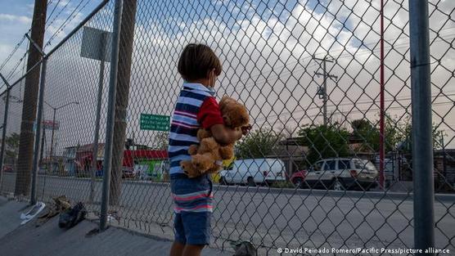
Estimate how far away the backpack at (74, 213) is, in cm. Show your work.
Edges: (58, 225), (85, 208)
True span: about 35.1 cm
Span in the image = sqrt((85 - 58)^2 + (225 - 208)^2) = 32 px
Focal length: about 440 px
Depth = focal length * true span / span in the image = 440 * 35.1 / 32 = 482.6 cm
